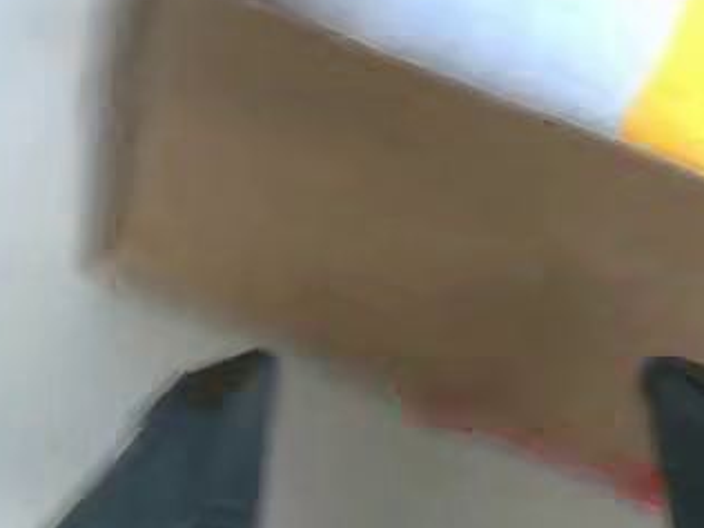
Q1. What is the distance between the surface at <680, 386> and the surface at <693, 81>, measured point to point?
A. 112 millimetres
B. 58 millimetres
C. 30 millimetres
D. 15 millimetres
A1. B. 58 millimetres

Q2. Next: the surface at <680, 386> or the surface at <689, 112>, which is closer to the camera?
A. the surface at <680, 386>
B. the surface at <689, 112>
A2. A. the surface at <680, 386>

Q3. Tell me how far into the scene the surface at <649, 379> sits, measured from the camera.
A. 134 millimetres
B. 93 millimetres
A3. B. 93 millimetres

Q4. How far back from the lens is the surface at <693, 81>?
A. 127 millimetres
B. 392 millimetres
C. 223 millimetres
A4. A. 127 millimetres

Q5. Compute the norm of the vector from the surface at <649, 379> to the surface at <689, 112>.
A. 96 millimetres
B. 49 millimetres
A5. B. 49 millimetres

